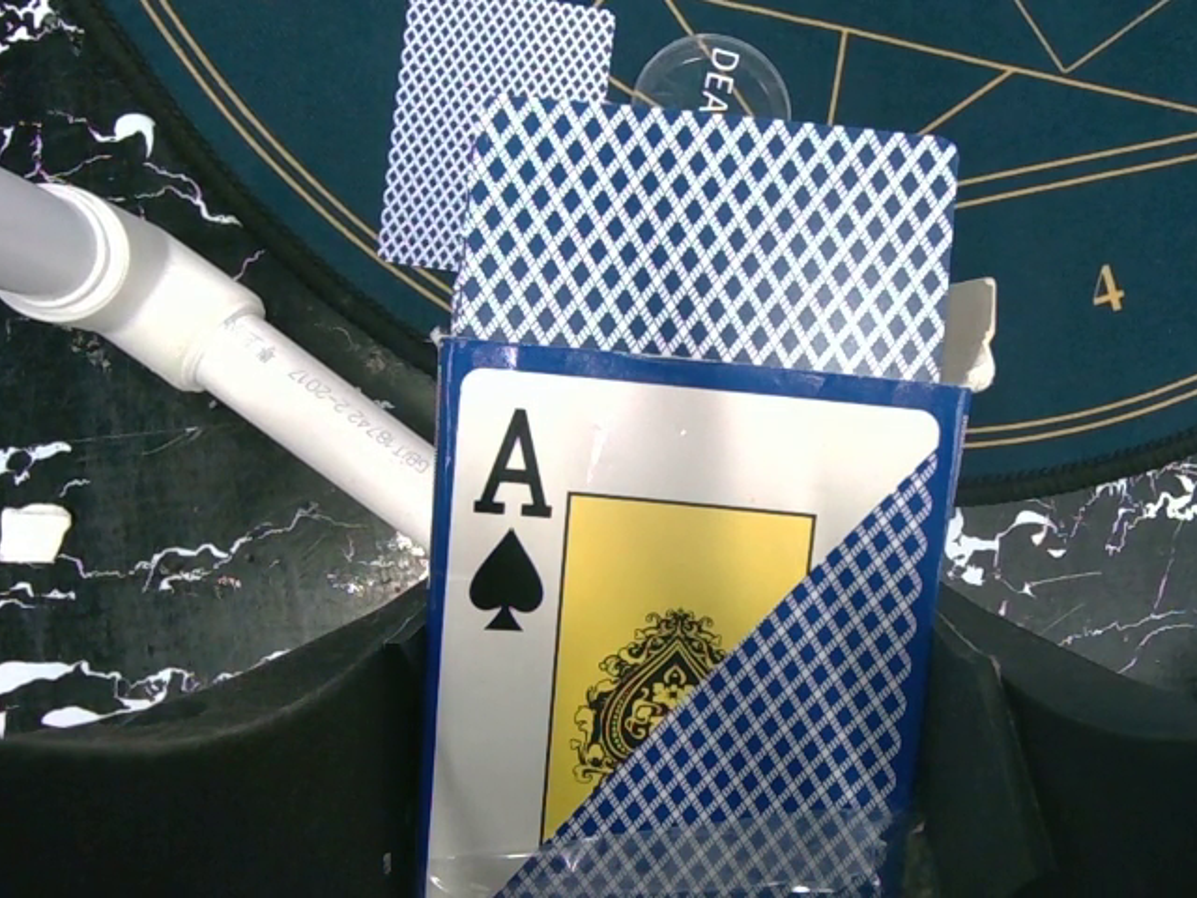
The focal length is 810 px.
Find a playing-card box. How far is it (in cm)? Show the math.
Pixel: (691, 506)
Opposite edges: (433, 615), (925, 657)
Size in the image = √((925 − 433)² + (657 − 615)²) = 494 px
Real size ≈ 6.2 cm
Depth = focal length × real size ÷ size in the image = 810 × 6.2 ÷ 494 = 10.2 cm
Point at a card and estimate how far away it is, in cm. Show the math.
Pixel: (685, 234)
Opposite edges: (468, 214), (949, 259)
Size in the image = √((949 − 468)² + (259 − 214)²) = 483 px
Real size ≈ 6.1 cm
Depth = focal length × real size ÷ size in the image = 810 × 6.1 ÷ 483 = 10.2 cm
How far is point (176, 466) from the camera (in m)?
0.244
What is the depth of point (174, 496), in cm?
24.4
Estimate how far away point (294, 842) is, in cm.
6.7
